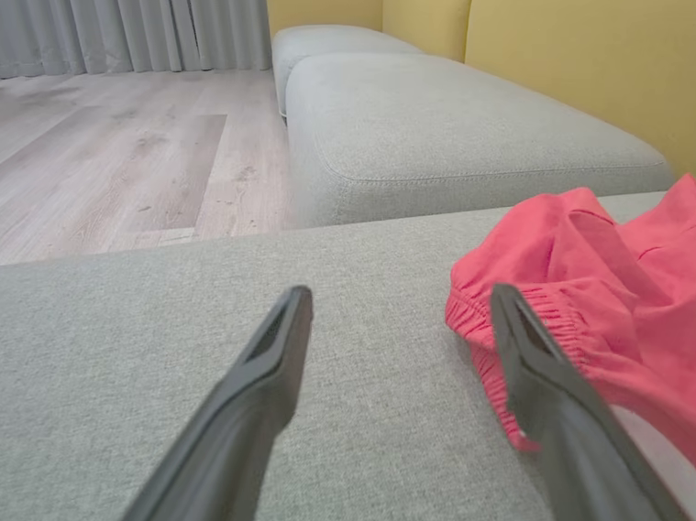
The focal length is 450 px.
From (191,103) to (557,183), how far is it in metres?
2.219

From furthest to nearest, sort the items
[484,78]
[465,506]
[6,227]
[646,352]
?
[6,227] → [484,78] → [646,352] → [465,506]

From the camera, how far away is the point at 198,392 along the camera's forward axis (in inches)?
8.25

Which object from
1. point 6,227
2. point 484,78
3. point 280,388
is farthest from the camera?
point 6,227

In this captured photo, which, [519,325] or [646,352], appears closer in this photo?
[519,325]

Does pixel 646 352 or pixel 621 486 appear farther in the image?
pixel 646 352

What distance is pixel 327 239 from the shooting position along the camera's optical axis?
35.2cm

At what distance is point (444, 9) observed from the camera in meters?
1.591

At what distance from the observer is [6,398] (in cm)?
21.6

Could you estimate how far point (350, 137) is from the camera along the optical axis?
663mm

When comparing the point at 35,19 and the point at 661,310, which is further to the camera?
the point at 35,19

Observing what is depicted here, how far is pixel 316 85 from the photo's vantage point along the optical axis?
1017 mm

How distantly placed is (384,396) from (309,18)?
2.817 metres

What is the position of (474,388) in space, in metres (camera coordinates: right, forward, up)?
(0.057, 0.198, -0.058)

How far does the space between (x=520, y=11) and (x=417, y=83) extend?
462 millimetres

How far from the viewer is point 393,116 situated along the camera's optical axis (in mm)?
713

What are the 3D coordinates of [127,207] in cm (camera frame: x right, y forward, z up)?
(-60.2, 129.8, 14.6)

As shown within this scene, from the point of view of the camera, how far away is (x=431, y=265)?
0.974ft

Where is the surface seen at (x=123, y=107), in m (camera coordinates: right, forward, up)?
(-1.110, 2.347, 0.763)

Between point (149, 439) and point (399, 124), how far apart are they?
579mm

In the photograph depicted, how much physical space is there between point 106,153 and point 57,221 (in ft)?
1.847

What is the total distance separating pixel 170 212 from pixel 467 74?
854 mm

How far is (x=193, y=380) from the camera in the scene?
0.216m
